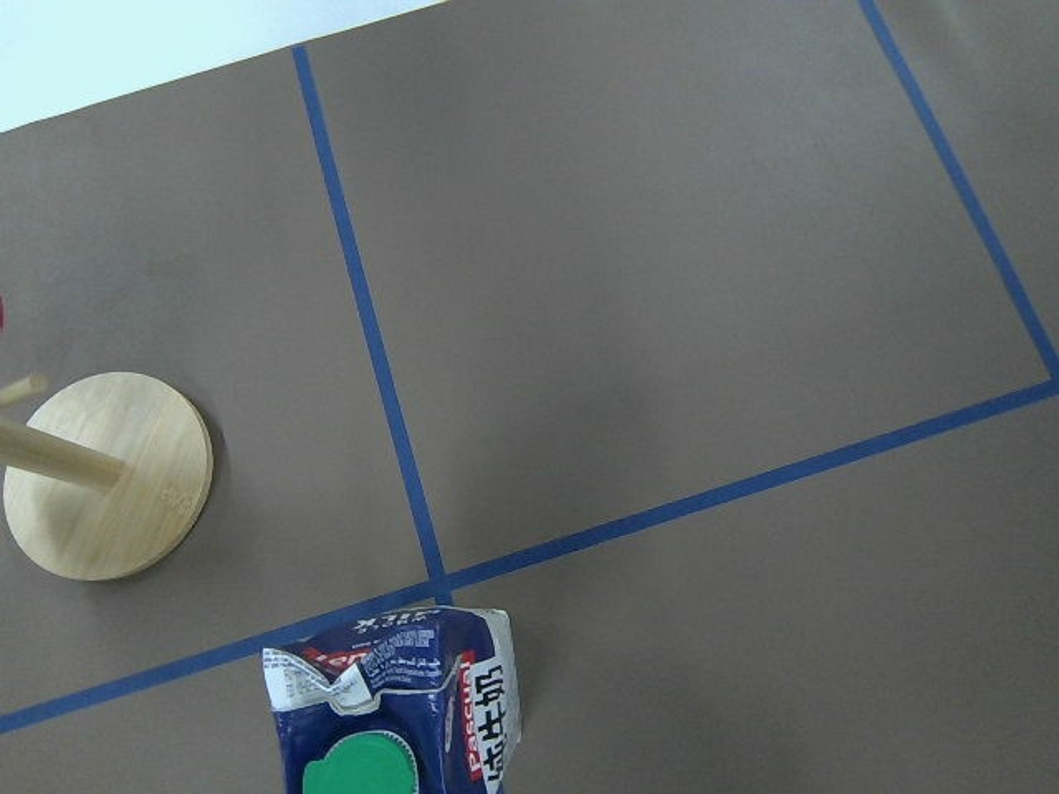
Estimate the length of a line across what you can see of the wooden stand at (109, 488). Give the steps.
Physical size ≈ 12.9 cm
Edge pixels: (88, 377), (127, 575)
Apparent size = sqrt((127 - 88)^2 + (575 - 377)^2) = 202 px
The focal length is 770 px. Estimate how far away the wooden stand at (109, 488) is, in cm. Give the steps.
Depth = focal length * physical size / apparent size = 770 * 12.9 / 202 = 49.2 cm
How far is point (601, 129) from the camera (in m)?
0.531
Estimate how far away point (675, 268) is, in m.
0.502
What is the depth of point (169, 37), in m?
0.571
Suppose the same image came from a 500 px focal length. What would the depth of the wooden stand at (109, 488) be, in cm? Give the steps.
Depth = focal length * physical size / apparent size = 500 * 12.9 / 202 = 31.9 cm
